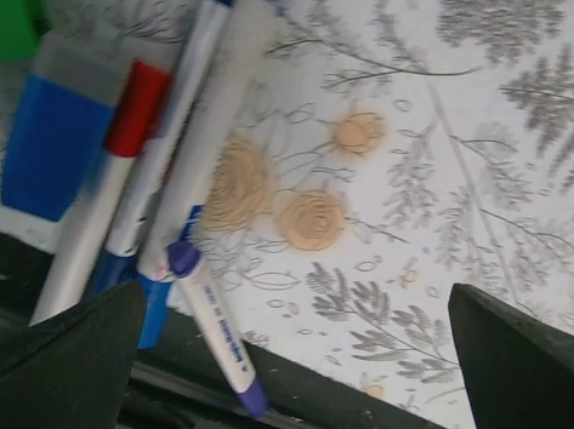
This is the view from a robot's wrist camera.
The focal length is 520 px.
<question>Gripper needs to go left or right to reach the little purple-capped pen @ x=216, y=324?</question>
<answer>Left</answer>
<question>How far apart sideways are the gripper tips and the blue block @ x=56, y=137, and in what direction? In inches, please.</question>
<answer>Left 2.4 inches</answer>
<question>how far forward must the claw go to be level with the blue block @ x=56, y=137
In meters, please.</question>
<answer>0.022 meters</answer>
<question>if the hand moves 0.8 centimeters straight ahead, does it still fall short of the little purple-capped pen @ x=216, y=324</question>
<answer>Yes</answer>
